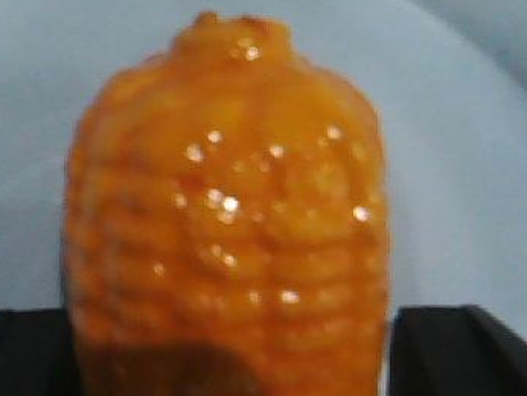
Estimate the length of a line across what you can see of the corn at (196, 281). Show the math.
Real span ≈ 4.3 cm
Endpoints: (67, 281), (387, 281)
Span in pixels = 387 - 67 = 320 px
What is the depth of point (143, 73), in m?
0.10
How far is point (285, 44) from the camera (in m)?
0.10
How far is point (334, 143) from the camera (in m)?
0.09
